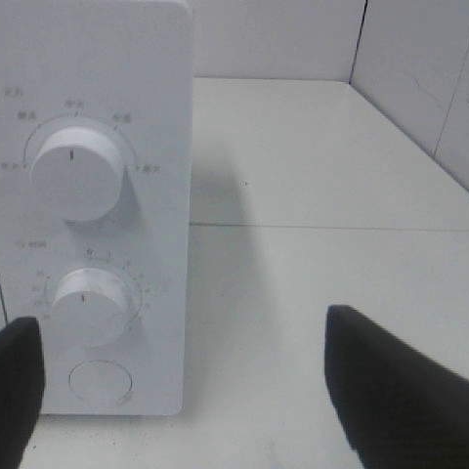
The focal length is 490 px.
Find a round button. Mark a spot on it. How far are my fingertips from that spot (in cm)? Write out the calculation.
Where the fingertips would meet: at (198, 381), depth ≈ 11.6 cm
Round button: at (100, 381), depth ≈ 27.8 cm
Ahead = object depth - fingertip depth = 27.8 - 11.6 = 16.2 cm
Right of the fingertips ≈ -4.9 cm
Down from the fingertips ≈ 5.4 cm
Straight-line distance = √(ahead² + right² + down²) = √(16.2² + (-4.9)² + 5.4²) = 17.8 cm
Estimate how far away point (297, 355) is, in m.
0.36
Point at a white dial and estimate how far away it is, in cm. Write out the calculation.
Pixel: (93, 310)
Edge pixels: (90, 345), (96, 268)
Size in the image = √((96 - 90)² + (345 - 268)²) = 77 px
Physical size ≈ 3.8 cm
Distance = focal length · physical size / size in the image = 490 · 3.8 / 77 = 24.2 cm
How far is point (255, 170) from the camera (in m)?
0.61
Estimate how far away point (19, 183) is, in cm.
21.1
